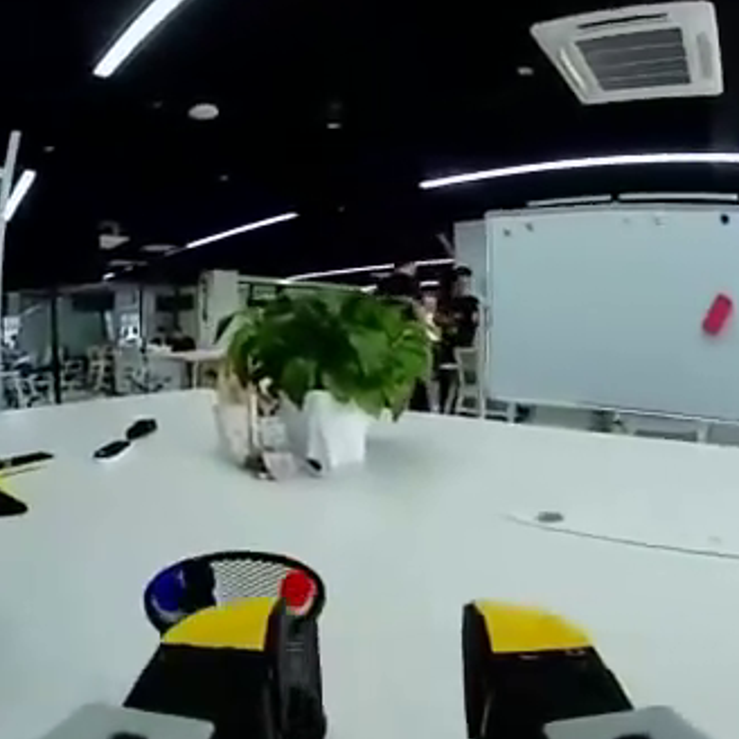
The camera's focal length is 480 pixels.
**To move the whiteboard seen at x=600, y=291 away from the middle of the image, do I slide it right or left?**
right

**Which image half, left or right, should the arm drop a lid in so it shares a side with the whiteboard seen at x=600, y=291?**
right

